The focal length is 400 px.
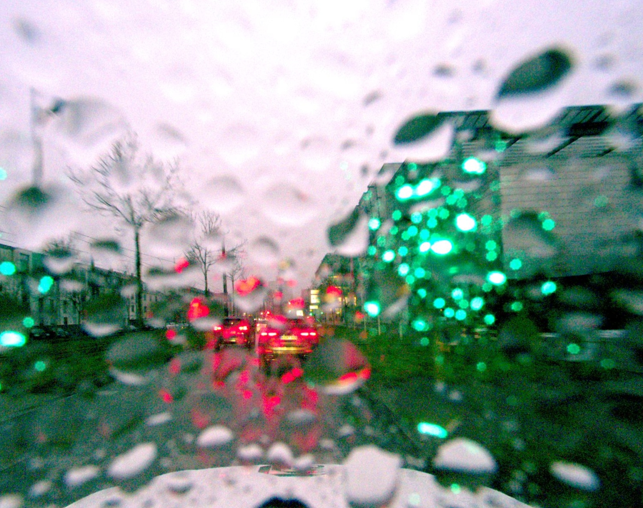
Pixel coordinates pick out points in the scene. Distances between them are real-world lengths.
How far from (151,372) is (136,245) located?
6.34m

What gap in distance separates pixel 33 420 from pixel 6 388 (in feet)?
11.7

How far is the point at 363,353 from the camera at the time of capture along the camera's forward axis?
14.8 m

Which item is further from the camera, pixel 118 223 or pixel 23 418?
pixel 118 223

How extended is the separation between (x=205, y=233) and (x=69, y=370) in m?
17.7

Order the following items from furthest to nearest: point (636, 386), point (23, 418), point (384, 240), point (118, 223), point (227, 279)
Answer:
point (384, 240)
point (227, 279)
point (118, 223)
point (636, 386)
point (23, 418)

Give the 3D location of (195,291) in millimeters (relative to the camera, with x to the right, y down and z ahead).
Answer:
(-21761, 6340, 67113)

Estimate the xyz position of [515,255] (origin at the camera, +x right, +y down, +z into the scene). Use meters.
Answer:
(16.46, 0.32, 36.57)

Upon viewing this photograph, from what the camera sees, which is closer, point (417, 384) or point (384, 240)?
point (417, 384)

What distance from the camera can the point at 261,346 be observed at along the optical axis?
11.3 meters

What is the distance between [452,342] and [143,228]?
13777mm

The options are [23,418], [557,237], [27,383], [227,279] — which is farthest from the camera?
[227,279]

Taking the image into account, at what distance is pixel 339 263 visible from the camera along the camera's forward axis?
4940 centimetres

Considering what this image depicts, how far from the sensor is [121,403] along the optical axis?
6582mm

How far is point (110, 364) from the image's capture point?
38.0 ft

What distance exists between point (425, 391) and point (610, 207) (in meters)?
38.0

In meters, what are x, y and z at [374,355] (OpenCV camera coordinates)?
(1.86, 3.60, 14.36)

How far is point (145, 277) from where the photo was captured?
15398mm

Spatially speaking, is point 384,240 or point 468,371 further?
point 384,240

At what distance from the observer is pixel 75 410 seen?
6188mm

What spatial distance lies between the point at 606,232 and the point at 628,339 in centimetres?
2446

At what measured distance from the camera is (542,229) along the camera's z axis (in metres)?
37.0

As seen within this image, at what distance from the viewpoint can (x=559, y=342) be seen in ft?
28.1
